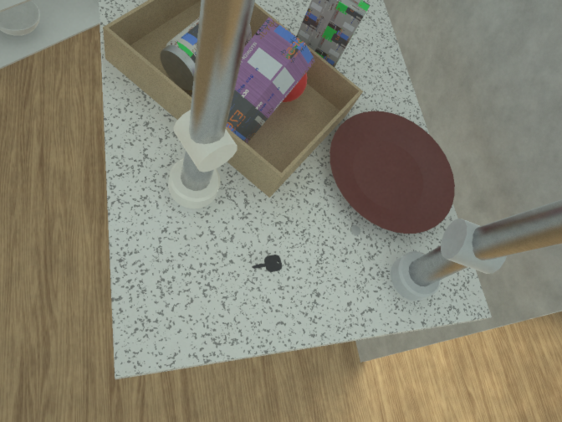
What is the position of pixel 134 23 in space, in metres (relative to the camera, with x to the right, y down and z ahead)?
(-0.254, -0.324, 0.796)

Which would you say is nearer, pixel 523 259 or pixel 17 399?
pixel 523 259

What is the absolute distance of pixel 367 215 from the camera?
31.77 inches

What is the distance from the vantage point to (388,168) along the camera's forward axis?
0.886 metres

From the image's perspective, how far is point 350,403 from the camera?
1.510 metres

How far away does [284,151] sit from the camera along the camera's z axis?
2.739 ft

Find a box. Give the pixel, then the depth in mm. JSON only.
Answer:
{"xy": [331, 26], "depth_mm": 824}

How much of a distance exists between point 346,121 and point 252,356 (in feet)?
1.521

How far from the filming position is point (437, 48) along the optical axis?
44.11 inches

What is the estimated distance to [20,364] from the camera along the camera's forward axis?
50.81 inches

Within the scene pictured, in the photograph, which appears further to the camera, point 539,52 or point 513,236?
point 539,52

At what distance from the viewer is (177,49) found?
73.5 cm

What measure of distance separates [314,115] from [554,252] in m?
0.513

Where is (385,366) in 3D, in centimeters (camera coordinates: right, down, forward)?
(36.6, 54.0, 159.7)

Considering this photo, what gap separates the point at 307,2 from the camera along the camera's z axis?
1016mm

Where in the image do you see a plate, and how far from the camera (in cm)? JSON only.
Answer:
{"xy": [392, 172], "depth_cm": 88.6}

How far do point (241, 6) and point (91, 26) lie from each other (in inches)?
66.16

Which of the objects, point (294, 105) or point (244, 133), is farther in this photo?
point (294, 105)

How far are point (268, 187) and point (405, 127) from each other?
1.105 feet

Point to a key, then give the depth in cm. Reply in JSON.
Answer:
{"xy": [270, 264], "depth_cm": 73.8}
